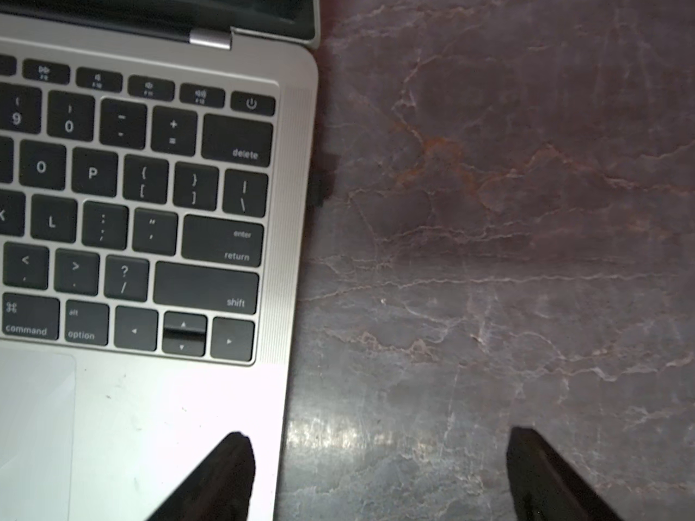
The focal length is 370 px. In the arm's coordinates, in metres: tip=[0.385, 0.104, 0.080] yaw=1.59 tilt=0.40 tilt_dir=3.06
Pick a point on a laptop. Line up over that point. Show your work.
Laptop: at (91, 70)
Going straight down, the gripper lands at: (372, 354)
Offset right in the image ≈ -0.107 m
Offset up in the image ≈ 0.107 m
Image right, in the arm's axes = (cos(yaw), sin(yaw)) = (cos(1.59), sin(1.59)) = (-0.019, 1.000)
Image up, in the arm's axes = (-sin(yaw), cos(yaw)) = (-1.000, -0.019)
Move = offset right × image right + offset up × image up = -0.107 × (-0.019, 1.000) + 0.107 × (-1.000, -0.019) = (-0.105, -0.109) m
New position = tip + move = (0.385, 0.104) + (-0.105, -0.109) = (0.280, -0.005) m
Length of the move = √((-0.105)² + (-0.109)²) = 0.151 m
Already lined up (within 0.02 m)? 0.151 ≥ 0.02, so no
